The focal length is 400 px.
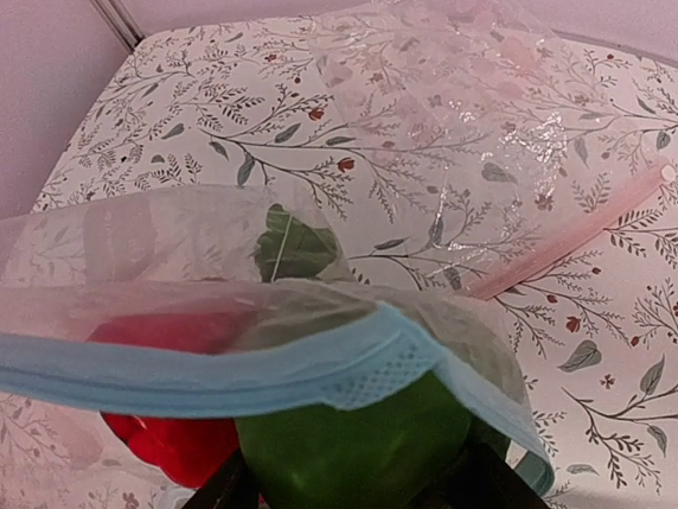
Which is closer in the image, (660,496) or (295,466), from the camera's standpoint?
(295,466)

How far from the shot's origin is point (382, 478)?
0.066m

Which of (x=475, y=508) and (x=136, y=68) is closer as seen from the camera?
(x=475, y=508)

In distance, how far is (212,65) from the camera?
46.5 centimetres

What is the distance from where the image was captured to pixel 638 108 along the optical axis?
0.305 m

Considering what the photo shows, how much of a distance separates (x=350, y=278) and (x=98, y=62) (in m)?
0.598

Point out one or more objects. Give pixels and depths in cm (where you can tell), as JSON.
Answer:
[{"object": "zip-top bag", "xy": [153, 249]}, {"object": "food", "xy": [355, 445], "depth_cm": 6.7}]

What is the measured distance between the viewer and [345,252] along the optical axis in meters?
0.315

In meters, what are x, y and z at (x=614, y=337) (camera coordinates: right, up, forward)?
(0.197, -0.059, 0.239)

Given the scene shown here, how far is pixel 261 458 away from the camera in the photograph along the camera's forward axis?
74 millimetres

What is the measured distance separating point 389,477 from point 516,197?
0.282 meters

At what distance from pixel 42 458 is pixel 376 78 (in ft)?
1.722

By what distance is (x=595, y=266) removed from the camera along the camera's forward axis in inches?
10.32

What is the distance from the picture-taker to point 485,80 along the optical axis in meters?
0.355

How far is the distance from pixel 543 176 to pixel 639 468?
240mm

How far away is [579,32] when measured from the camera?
36.7 centimetres

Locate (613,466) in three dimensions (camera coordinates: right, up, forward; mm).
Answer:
(185, -145, 204)

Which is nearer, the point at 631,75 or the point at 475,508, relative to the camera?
the point at 475,508
